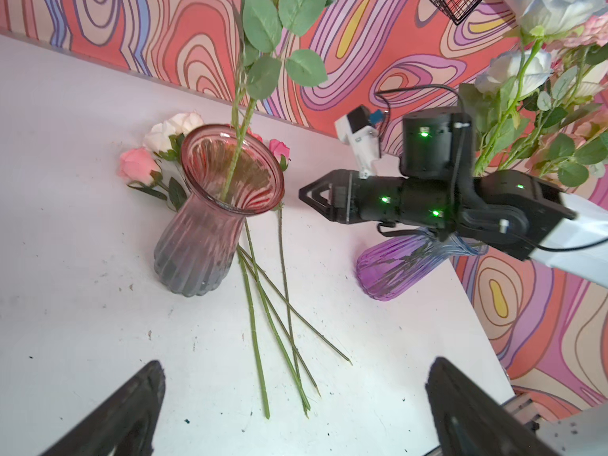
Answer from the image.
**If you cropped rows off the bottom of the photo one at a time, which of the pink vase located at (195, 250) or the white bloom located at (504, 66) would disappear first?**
the pink vase

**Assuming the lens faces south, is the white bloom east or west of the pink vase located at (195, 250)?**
west

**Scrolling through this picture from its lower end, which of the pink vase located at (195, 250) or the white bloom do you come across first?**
the pink vase

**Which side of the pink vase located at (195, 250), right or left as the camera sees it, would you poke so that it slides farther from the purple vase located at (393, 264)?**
right

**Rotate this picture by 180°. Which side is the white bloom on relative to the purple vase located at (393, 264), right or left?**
left

